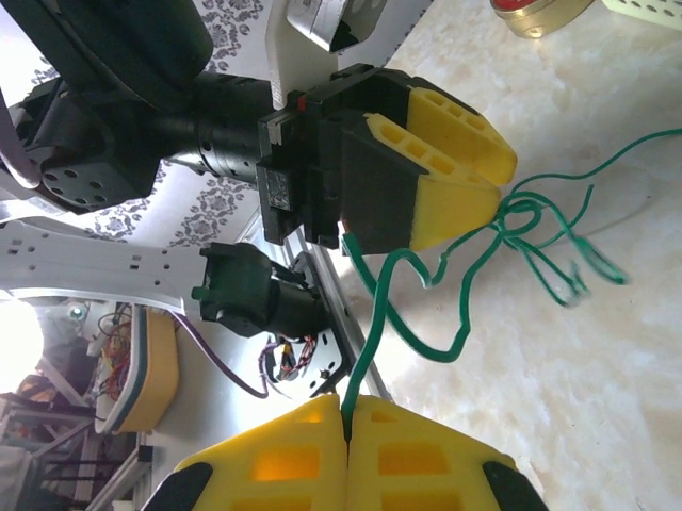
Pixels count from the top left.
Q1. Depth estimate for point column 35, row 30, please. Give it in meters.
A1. Roughly 0.181 meters from the viewpoint.

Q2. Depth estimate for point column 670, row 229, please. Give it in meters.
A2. Roughly 0.263 meters from the viewpoint.

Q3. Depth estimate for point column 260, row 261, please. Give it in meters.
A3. Roughly 0.452 meters from the viewpoint.

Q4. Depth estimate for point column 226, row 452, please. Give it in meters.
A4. Roughly 0.067 meters from the viewpoint.

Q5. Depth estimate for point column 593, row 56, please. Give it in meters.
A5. Roughly 0.349 meters from the viewpoint.

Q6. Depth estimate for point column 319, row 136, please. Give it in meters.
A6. Roughly 0.169 meters from the viewpoint.

